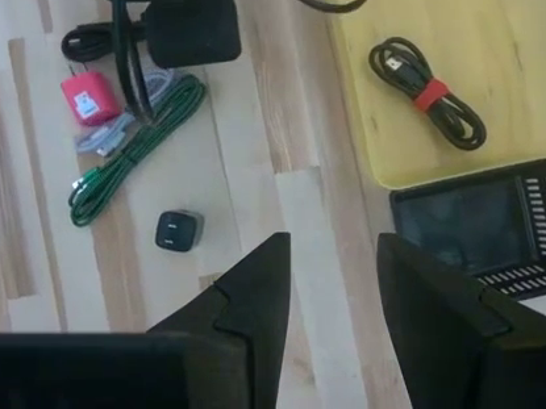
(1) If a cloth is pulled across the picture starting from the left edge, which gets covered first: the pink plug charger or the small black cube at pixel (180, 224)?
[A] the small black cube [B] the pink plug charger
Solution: [B]
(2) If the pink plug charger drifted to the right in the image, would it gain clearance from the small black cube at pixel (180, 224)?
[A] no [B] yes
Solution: [A]
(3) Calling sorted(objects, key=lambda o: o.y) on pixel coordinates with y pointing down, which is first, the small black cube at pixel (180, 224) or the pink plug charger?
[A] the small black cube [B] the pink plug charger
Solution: [B]
